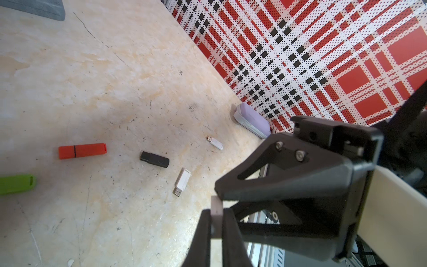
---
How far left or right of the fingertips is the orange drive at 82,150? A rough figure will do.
8 inches left

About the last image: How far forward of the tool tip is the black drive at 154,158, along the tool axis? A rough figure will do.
7 inches

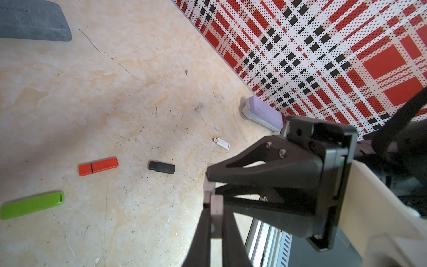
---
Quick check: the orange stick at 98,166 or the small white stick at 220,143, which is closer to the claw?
The orange stick

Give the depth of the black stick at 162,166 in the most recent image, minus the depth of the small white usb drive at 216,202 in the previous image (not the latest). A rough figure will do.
9 inches

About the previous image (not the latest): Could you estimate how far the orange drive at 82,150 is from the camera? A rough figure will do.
9 inches

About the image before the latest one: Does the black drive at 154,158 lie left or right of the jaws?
Left

